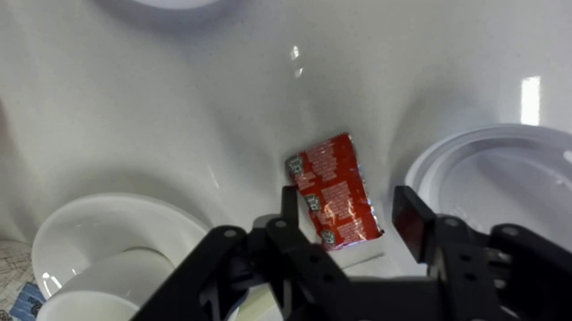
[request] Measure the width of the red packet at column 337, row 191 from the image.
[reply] 0.03 m
